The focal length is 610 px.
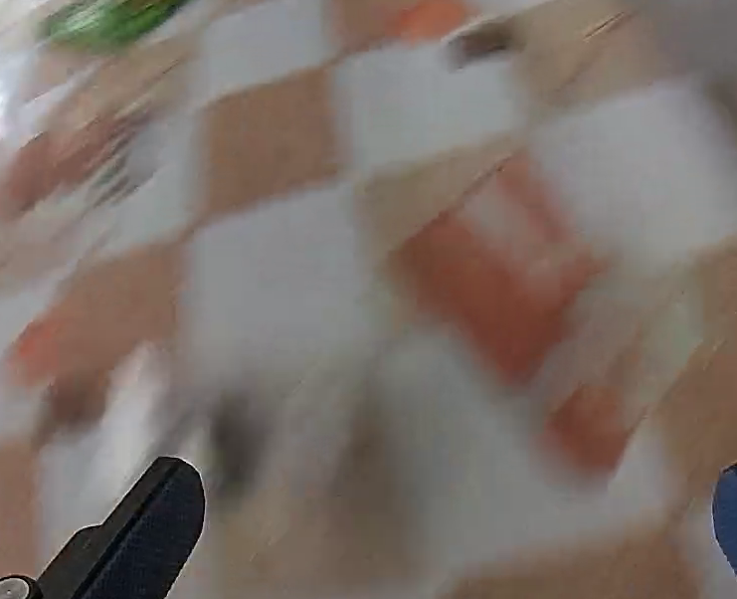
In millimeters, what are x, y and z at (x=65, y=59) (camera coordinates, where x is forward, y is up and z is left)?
(302, 134, 178)

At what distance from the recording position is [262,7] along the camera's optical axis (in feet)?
0.89

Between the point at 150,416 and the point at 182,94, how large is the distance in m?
0.14

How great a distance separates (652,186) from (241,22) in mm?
203

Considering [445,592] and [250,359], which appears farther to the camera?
[250,359]

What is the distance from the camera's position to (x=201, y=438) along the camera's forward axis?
6.79 inches

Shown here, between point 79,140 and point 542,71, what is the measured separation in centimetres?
20.6

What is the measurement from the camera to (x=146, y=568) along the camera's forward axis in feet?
0.29

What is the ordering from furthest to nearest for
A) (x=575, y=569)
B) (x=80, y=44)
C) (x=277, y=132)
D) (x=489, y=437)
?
(x=80, y=44), (x=277, y=132), (x=489, y=437), (x=575, y=569)

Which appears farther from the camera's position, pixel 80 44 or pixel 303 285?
pixel 80 44

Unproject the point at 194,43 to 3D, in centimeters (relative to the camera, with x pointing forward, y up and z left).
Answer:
(26.9, 12.1, 8.7)

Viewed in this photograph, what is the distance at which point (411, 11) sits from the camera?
24.0cm

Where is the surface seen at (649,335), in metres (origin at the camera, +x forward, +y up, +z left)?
(0.149, -0.010, -0.074)

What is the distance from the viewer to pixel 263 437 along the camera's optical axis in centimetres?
16.8

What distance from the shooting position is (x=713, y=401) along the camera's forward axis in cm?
13.6

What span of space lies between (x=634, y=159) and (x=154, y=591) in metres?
0.17

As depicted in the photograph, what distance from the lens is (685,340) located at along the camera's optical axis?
5.72 inches

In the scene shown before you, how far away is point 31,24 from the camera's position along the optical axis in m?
0.34

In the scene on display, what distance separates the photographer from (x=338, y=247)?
191 millimetres

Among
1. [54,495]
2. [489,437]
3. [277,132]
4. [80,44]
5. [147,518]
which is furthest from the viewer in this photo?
[80,44]

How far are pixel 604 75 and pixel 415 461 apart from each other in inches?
5.69
